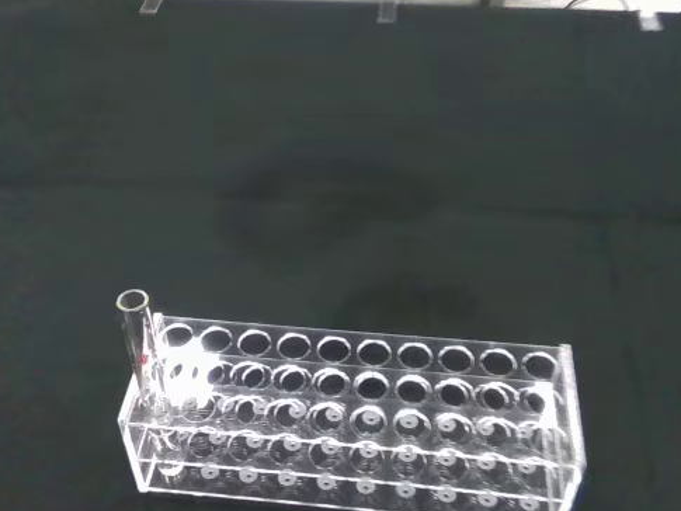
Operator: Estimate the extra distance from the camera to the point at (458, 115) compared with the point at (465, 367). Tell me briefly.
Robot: The depth of the point at (458, 115) exceeds that of the point at (465, 367) by 10.9 inches.
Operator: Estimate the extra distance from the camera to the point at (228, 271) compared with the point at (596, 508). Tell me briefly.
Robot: The depth of the point at (228, 271) exceeds that of the point at (596, 508) by 5.5 inches.
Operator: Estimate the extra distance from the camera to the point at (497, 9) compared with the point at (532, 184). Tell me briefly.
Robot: The depth of the point at (497, 9) exceeds that of the point at (532, 184) by 8.2 inches.
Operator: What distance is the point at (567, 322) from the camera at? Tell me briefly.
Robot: The distance between the lens and the point at (567, 322) is 24.4 inches.
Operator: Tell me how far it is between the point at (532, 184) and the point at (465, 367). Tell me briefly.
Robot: The distance from the point at (532, 184) to the point at (465, 367) is 10.1 inches.
